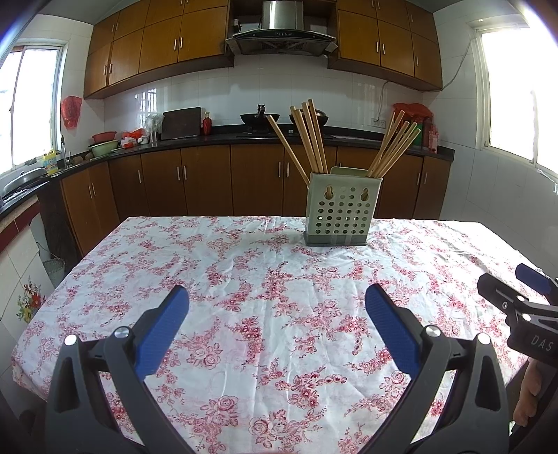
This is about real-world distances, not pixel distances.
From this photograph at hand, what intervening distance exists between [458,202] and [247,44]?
7.479 ft

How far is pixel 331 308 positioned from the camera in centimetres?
27.1

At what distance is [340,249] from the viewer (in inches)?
16.13

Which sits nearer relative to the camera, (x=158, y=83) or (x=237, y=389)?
(x=237, y=389)

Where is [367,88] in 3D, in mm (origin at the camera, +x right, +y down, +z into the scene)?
(906, -1402, 1687)

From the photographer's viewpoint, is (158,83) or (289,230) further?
(158,83)

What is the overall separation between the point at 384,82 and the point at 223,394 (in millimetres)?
2520

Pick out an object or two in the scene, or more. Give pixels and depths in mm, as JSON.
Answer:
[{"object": "table", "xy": [244, 279], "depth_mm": 321}, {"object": "holder", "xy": [340, 210], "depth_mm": 386}]

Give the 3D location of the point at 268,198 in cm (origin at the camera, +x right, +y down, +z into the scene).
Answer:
(-7.1, -22.3, 159.7)

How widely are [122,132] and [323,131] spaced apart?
2.214 m

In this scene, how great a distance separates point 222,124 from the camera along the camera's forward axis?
6.051ft

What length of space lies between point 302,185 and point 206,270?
1313 millimetres

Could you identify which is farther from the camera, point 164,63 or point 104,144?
point 104,144

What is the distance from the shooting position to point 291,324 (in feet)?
0.808

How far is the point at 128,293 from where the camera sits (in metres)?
0.266

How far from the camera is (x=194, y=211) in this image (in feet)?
5.331

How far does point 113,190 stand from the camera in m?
1.502

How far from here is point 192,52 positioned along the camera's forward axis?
1.210 m
